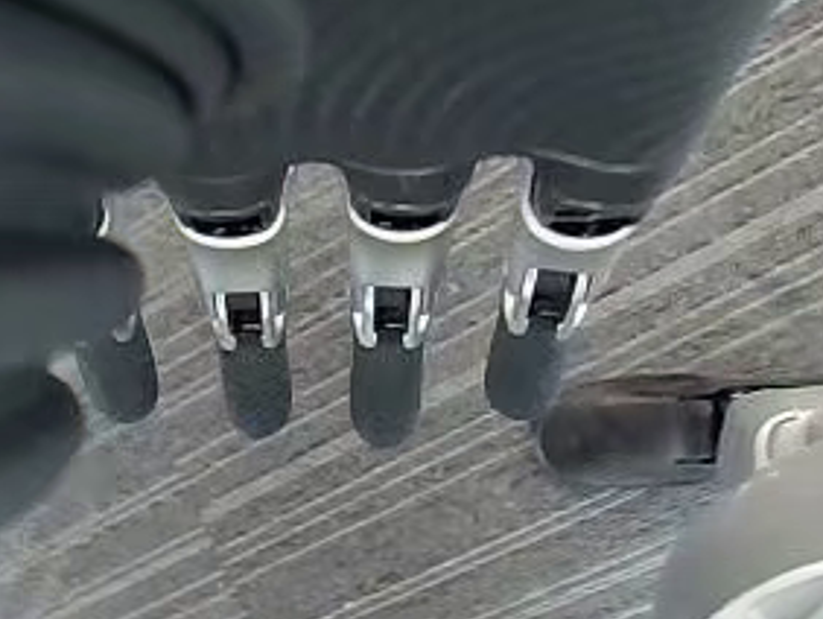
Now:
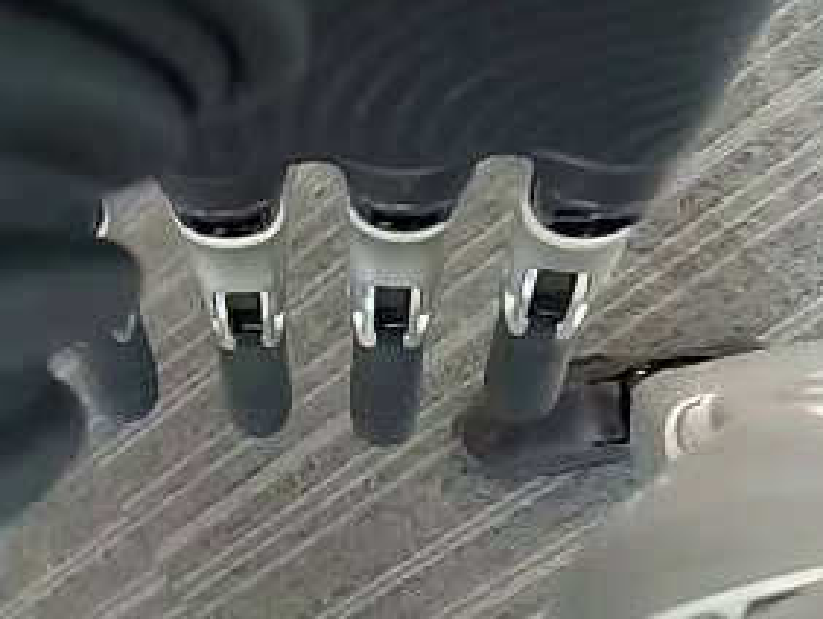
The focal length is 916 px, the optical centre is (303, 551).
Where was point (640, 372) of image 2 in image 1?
[734, 394]
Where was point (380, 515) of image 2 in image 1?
[441, 506]
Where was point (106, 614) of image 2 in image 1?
[145, 569]
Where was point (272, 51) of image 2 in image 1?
on the gripper
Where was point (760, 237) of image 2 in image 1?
out of view
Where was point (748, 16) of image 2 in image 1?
on the gripper
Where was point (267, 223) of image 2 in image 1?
on the gripper
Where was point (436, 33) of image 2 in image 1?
on the gripper
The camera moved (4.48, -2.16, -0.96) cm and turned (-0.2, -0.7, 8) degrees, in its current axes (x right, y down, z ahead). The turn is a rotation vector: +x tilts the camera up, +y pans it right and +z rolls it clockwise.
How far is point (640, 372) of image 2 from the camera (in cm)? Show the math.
Match in image 1: (734, 394)
Lens distortion: small
Corrected for the turn = (734, 394) rotated by (0.2, 0.7, -8) degrees = (722, 330)
Shift in x = 722 - 640 = 82 px
Pixels from centre = 722 - 303 = 419 px
Depth = (focal length * move right - pixels from centre * move ahead) / shift = (916 * 4.48 - 419 * (-0.96)) / 82 = (4103.68 - (-402.24)) / 82 = 4505.92 / 82 = 55.0 cm
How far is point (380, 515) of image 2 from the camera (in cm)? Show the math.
Match in image 1: (441, 506)
Lens distortion: small
Corrected for the turn = (441, 506) rotated by (0.2, 0.7, -8) degrees = (445, 483)
Shift in x = 445 - 380 = 65 px
Pixels from centre = 445 - 303 = 142 px
Depth = (focal length * move right - pixels from centre * move ahead) / shift = (916 * 4.48 - 142 * (-0.96)) / 65 = (4103.68 - (-136.32)) / 65 = 4240 / 65 = 65.2 cm
